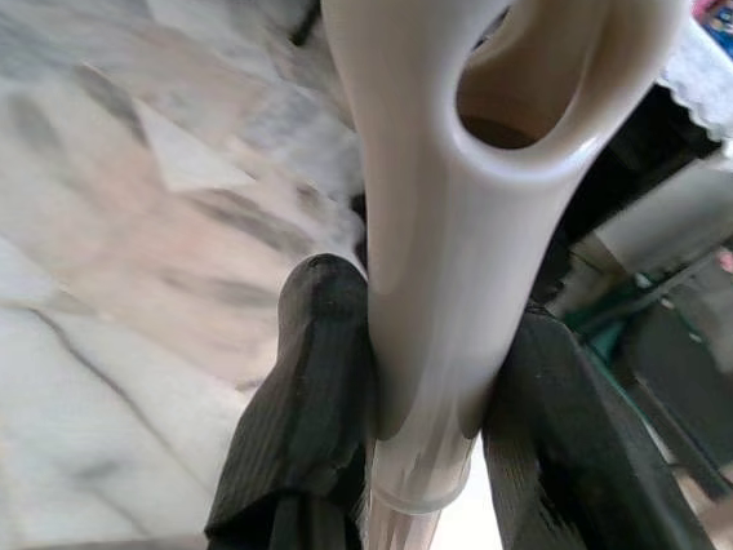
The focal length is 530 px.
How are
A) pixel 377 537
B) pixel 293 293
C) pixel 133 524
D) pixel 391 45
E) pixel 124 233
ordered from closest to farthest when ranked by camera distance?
1. pixel 391 45
2. pixel 293 293
3. pixel 377 537
4. pixel 133 524
5. pixel 124 233

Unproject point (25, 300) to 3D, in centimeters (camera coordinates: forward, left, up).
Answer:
(79.6, 50.6, -3.7)

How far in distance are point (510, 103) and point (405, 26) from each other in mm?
15

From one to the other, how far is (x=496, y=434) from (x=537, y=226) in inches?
1.44

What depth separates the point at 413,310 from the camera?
66mm

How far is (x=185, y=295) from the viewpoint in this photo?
2.985 feet

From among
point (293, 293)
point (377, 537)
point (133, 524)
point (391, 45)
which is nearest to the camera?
point (391, 45)

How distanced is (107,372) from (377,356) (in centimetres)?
83.1

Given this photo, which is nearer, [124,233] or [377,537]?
[377,537]

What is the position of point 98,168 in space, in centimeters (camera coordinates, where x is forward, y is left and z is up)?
(94.7, 47.6, 19.0)

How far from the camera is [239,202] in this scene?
108.9 cm

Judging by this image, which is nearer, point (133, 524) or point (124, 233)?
point (133, 524)

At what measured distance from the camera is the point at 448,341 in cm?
6.8

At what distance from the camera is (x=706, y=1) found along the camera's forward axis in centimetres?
109.1

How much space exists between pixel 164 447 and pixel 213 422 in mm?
78

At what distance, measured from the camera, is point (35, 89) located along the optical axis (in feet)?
3.148

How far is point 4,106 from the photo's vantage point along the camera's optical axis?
0.911 metres

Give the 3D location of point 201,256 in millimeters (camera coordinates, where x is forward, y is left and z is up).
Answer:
(966, 299, 35)

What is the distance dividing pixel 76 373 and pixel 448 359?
843mm

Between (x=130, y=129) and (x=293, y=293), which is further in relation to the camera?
(x=130, y=129)

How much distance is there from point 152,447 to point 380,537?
0.756m

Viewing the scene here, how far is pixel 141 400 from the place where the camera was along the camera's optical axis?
0.800 metres

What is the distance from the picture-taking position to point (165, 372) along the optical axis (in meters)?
0.834
